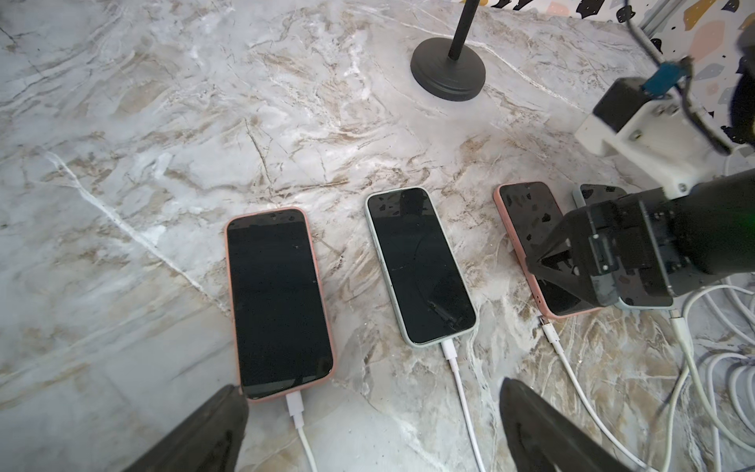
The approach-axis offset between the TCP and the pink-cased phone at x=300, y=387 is 6.7 cm.
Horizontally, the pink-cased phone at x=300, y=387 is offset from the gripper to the left.
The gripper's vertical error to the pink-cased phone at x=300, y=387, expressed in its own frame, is 8.7 cm down.
